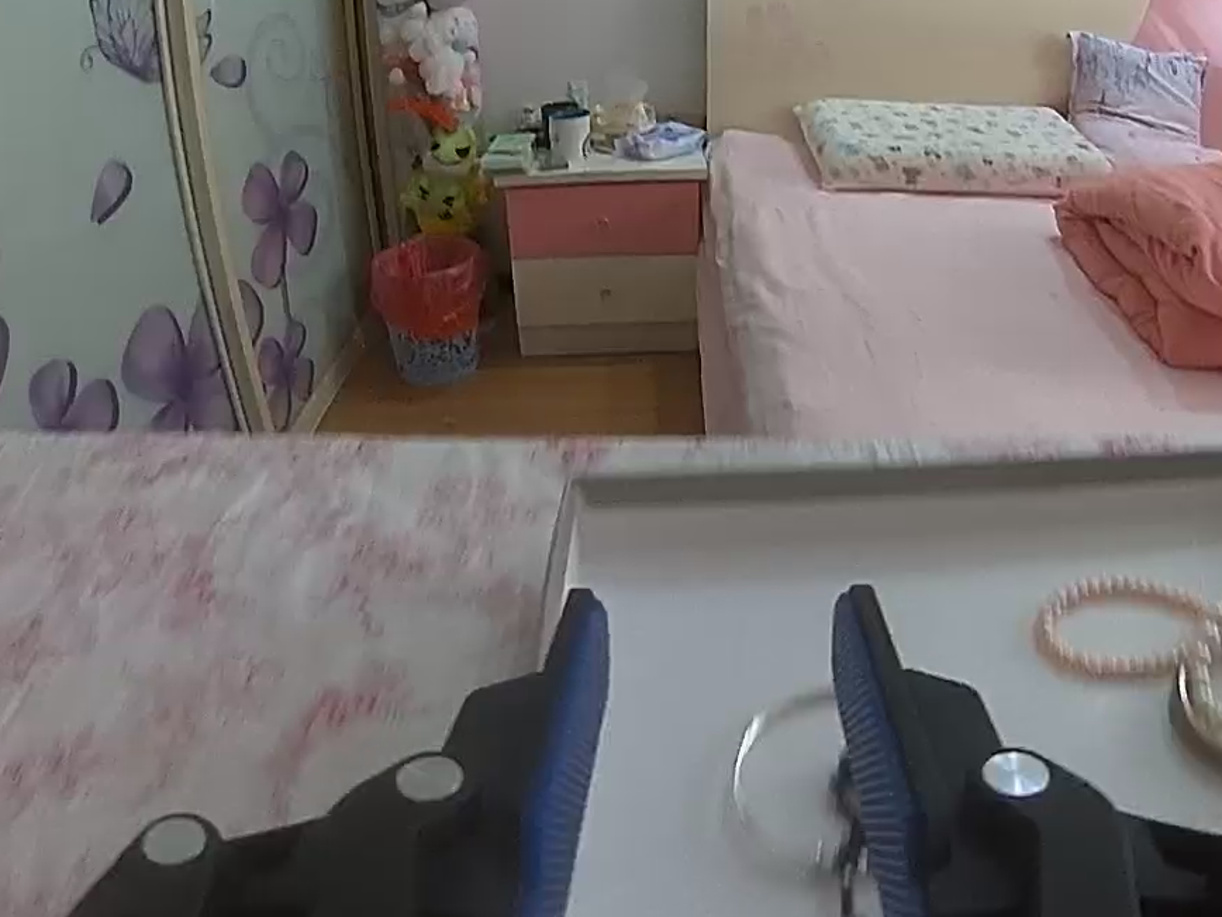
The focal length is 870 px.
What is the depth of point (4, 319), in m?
0.802
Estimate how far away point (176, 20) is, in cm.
110.9
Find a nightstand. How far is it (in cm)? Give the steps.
Pixel: (603, 244)
Edge pixels: (599, 156), (605, 352)
Size in pixels = √((605 - 599)² + (352 - 156)²) = 196 px
Physical size ≈ 46.1 cm
Depth = focal length × physical size / size in pixels = 870 × 46.1 / 196 = 204.6 cm
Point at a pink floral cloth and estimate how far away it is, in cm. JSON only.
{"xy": [64, 644], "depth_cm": 25.5}
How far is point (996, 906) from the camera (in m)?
0.065
